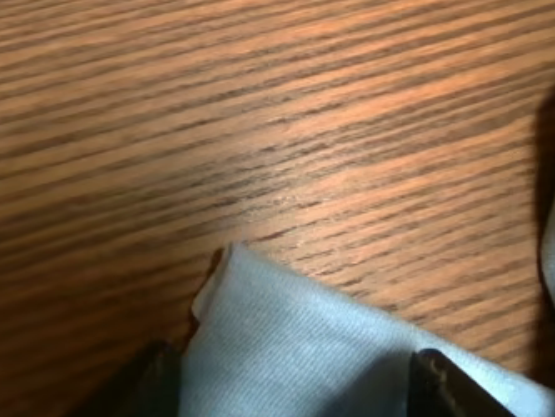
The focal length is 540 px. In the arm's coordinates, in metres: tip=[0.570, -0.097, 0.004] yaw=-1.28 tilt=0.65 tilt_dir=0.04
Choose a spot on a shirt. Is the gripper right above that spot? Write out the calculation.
Shirt: at (312, 361)
Going straight down, the gripper lands at: (288, 366)
Gap right in the image: about 0.004 m
Gap up in the image: about 0.001 m
Image right, in the arm's axes = (cos(yaw), sin(yaw)) = (cos(-1.28), sin(-1.28)) = (0.287, -0.958)
Image up, in the arm's axes = (-sin(yaw), cos(yaw)) = (0.958, 0.287)
Move = gap right * image right + gap up * image up = 0.004 * (0.287, -0.958) + 0.001 * (0.958, 0.287) = (0.002, -0.004) m
New position = tip + move = (0.570, -0.097) + (0.002, -0.004) = (0.572, -0.101) m
Distance to move = sqrt(0.002^2 + (-0.004)^2) = 0.004 m
Lined up (within 0.02 m)? 0.004 < 0.02, so yes
